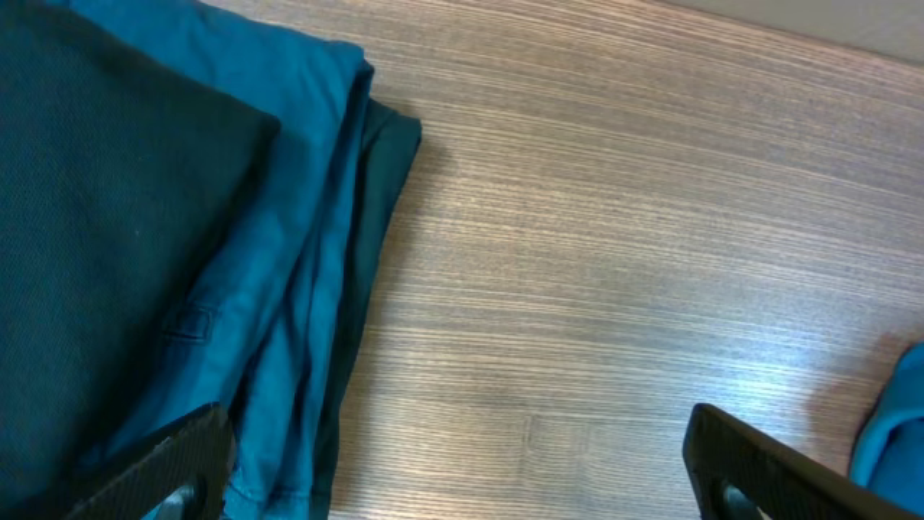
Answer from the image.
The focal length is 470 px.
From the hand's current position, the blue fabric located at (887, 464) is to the right.
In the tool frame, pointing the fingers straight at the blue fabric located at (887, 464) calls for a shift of 272 millimetres to the right and 175 millimetres down.
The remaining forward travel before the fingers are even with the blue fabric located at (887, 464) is 140 millimetres.
